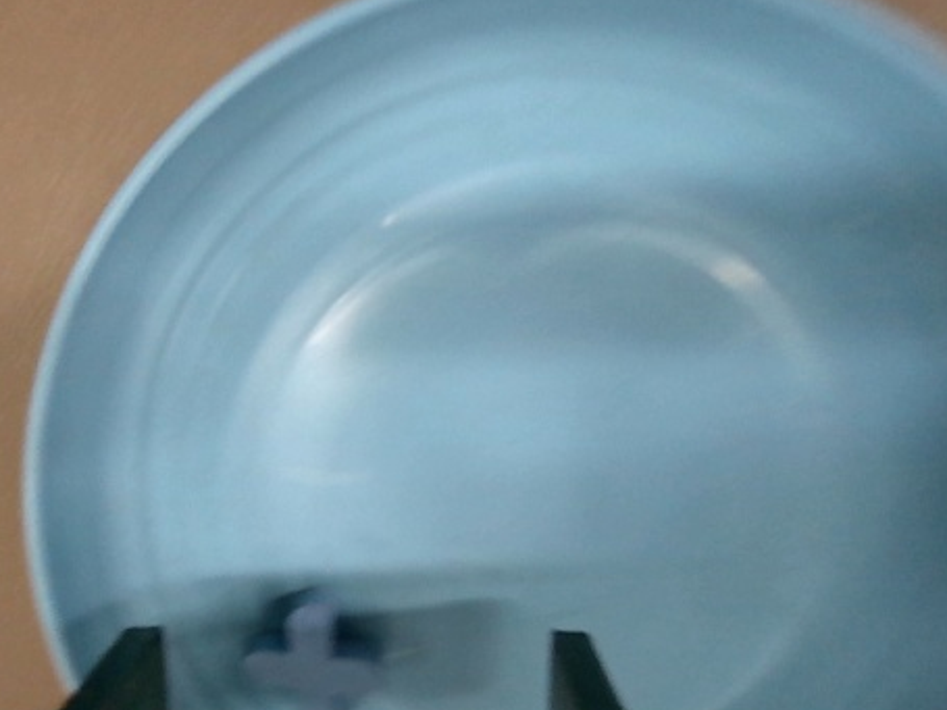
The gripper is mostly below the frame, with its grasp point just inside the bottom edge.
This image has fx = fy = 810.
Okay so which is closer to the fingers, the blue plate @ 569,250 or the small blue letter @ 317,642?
small blue letter
